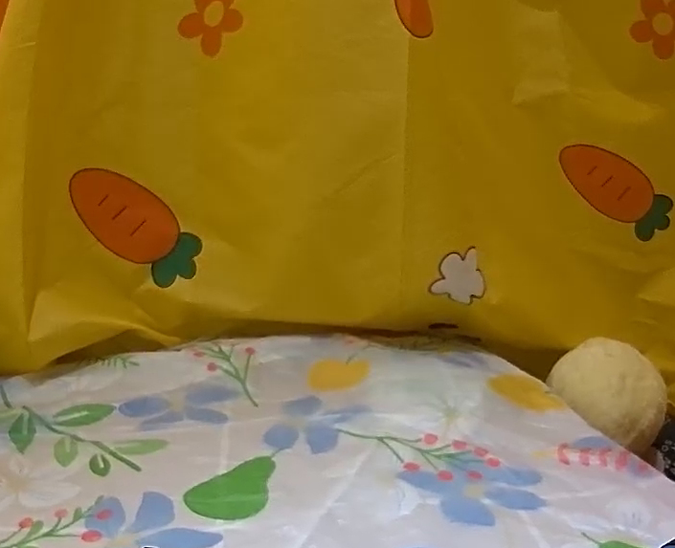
Need depth of point (393,481) from the camera. I need it in centimetres. No need to be exact. Leave out the unit. 39
How far away from the viewer does point (191,14) sit in centimetres? No need to be exact. Leave out the unit. 57
Check: point (195,412) nearer than 120cm to camera? Return a boolean. True
How much distance lies between point (393,481) and point (110,30), point to point in centimetres? No need to be exact. Leave out the unit. 52
Say the depth of point (399,298). I need it in centimetres. No need to be exact. Leave out the unit. 60
How far is point (191,14) from point (195,412) in centimetres? No need to be exact. Leave out the unit. 41
i need the depth for point (222,213)
I need it in centimetres. No need to be exact. Leave out the unit. 60
